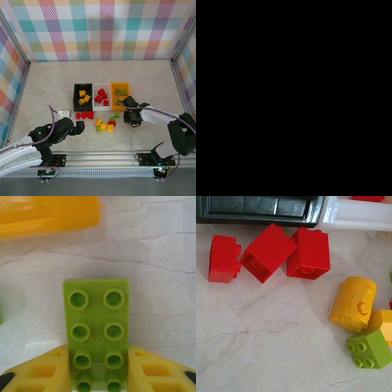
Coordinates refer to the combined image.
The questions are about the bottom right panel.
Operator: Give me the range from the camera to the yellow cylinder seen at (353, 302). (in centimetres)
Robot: ~23.0cm
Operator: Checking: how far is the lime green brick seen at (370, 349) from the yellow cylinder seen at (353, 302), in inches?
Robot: ~1.8in
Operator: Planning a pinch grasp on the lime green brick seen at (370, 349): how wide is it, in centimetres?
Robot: ~3.5cm
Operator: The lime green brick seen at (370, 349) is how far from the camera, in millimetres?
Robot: ~217mm
